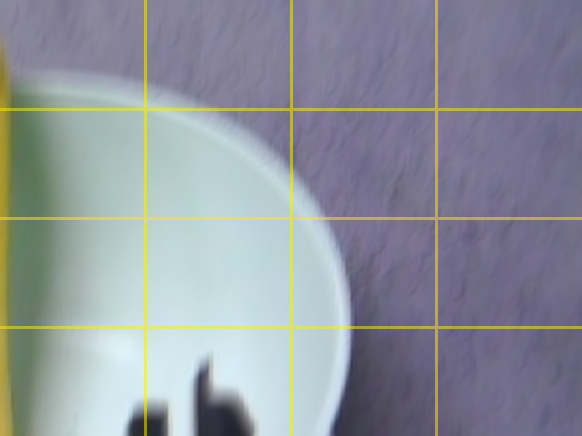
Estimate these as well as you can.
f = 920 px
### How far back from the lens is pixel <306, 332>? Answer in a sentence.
The camera sees pixel <306, 332> at a depth of 26.3 cm.

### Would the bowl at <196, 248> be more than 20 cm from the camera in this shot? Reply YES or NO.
YES

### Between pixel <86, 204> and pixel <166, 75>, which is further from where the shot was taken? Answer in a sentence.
Of the pair pixel <166, 75> and pixel <86, 204>, the one farther out is pixel <166, 75>.

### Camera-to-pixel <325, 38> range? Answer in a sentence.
The depth at pixel <325, 38> is 49.9 cm.

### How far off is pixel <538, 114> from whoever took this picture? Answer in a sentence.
Pixel <538, 114> is at a depth of 46.0 cm.

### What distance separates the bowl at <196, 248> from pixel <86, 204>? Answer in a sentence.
The real-world distance between the bowl at <196, 248> and pixel <86, 204> is approximately 4.5 cm.

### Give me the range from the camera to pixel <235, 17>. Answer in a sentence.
Looking through the camera, pixel <235, 17> is about 50.9 cm away.

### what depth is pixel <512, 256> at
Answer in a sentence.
In camera coordinates, pixel <512, 256> has a depth of 39.5 cm.

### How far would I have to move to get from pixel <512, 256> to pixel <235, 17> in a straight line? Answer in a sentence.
Pixel <235, 17> lies at a distance from pixel <512, 256> of about 20.9 cm.

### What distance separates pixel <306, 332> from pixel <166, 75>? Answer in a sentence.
The actual distance between pixel <306, 332> and pixel <166, 75> is close to 24.3 cm.

